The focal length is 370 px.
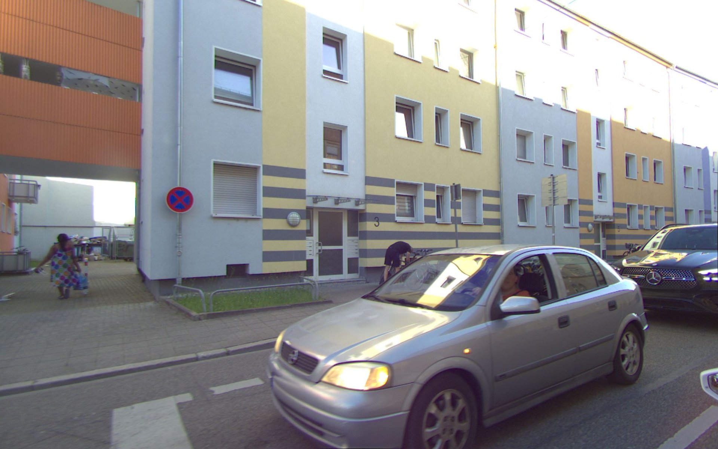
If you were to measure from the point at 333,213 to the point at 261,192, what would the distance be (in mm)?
3808

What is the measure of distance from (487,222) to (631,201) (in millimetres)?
12217

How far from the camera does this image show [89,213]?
28.6 m

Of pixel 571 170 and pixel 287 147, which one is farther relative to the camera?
pixel 571 170

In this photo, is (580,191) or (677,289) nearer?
(677,289)

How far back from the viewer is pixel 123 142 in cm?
1185

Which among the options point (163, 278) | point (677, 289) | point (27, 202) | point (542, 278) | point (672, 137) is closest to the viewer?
point (542, 278)

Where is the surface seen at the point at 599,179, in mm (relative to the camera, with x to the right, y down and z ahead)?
(12909, -2470, 19993)

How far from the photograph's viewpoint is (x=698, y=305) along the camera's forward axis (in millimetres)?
5773

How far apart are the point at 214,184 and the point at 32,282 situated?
754cm

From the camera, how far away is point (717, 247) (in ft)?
20.9

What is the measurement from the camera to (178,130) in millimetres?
8703

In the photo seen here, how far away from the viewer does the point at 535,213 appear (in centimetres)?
1668

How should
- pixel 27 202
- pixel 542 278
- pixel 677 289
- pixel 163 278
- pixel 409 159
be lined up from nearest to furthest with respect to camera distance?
pixel 542 278, pixel 677 289, pixel 163 278, pixel 409 159, pixel 27 202

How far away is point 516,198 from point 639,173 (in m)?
11.0

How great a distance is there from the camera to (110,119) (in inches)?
459

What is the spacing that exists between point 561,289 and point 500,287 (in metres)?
1.10

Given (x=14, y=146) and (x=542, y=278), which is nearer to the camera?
(x=542, y=278)

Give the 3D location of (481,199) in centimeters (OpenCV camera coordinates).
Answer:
(480, -107, 1481)

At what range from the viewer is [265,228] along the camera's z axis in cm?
982

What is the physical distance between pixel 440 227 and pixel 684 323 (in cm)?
792

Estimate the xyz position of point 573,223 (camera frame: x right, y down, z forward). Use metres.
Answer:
(10.42, -0.18, 18.13)

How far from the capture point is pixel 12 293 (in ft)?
30.8
